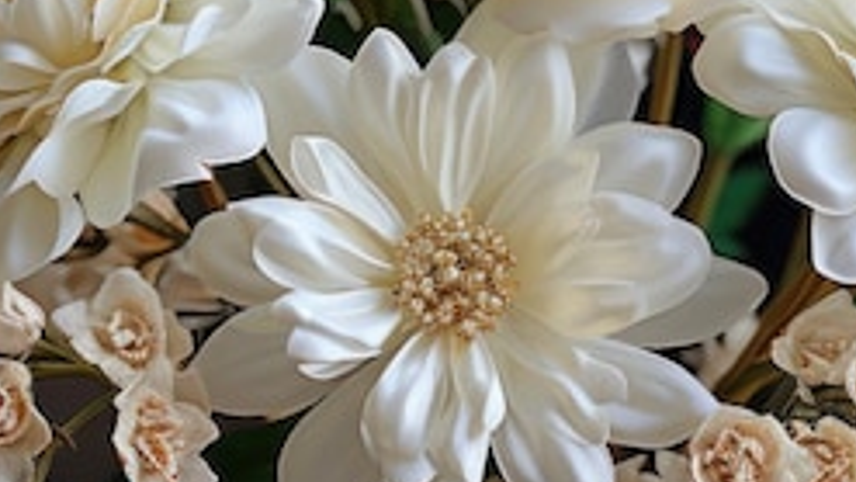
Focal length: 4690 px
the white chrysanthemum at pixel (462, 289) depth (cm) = 90.9
